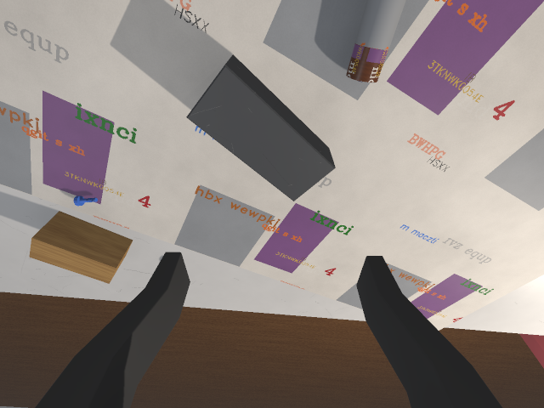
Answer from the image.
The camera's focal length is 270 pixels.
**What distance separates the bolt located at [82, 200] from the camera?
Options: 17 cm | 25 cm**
25 cm

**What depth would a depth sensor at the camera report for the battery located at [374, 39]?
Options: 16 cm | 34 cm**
16 cm

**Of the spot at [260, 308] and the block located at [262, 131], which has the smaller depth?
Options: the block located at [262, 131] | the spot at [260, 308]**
the block located at [262, 131]

